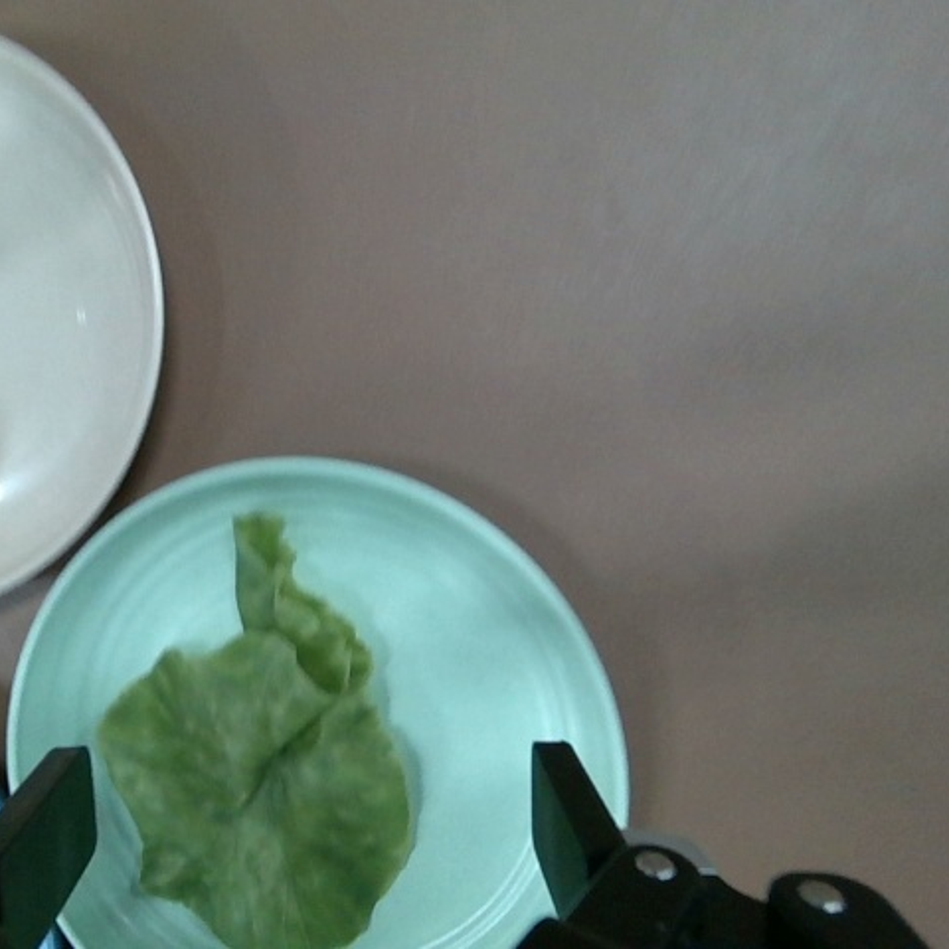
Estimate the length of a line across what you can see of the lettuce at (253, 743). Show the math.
Actual size ≈ 9.0 cm
Endpoints: (115, 786), (374, 706)
Size in the image = √((374 - 115)² + (786 - 706)²) = 271 px
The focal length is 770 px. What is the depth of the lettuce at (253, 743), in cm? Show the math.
Depth = focal length · actual size / size in the image = 770 · 9.0 / 271 = 25.6 cm
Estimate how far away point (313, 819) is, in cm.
24.2
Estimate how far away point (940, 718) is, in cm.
22.9
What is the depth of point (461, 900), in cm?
24.3
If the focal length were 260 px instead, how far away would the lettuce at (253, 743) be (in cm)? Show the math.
Depth = focal length · actual size / size in the image = 260 · 9.0 / 271 = 8.6 cm
